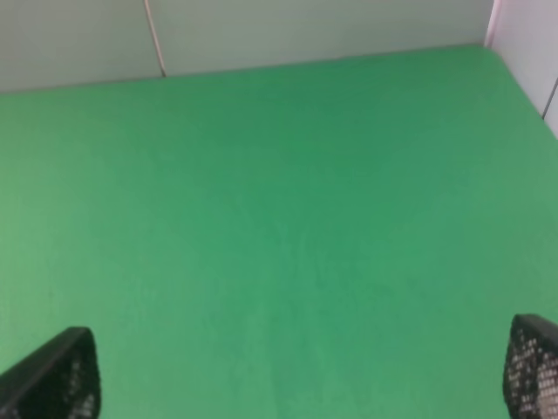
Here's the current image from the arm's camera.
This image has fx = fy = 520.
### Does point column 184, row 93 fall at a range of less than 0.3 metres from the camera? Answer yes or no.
No

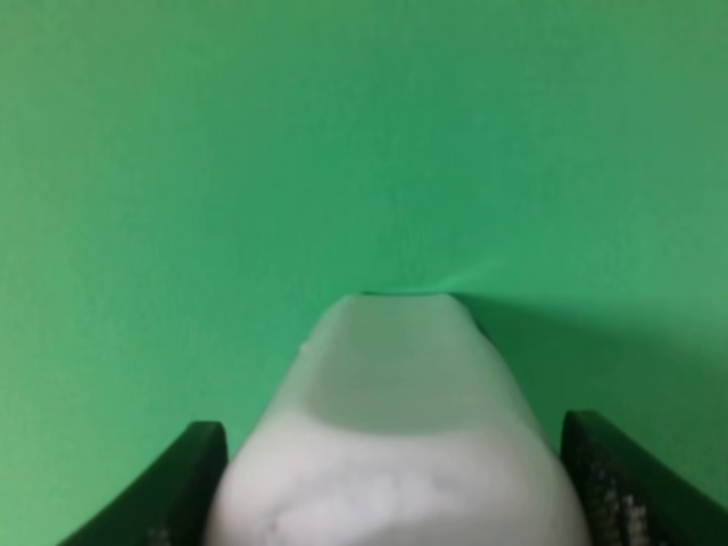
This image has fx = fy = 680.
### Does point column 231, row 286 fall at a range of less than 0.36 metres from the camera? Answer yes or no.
Yes

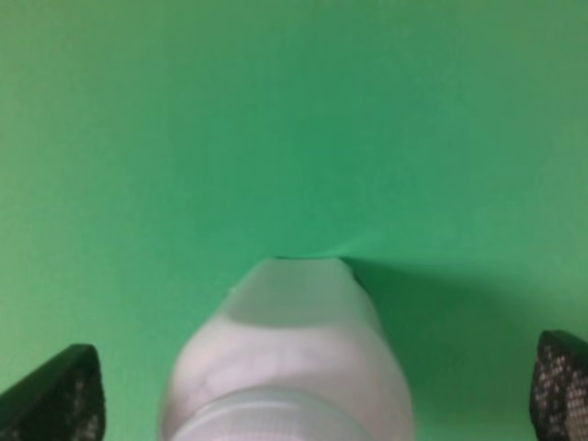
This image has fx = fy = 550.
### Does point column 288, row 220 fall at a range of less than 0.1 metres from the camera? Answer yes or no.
No

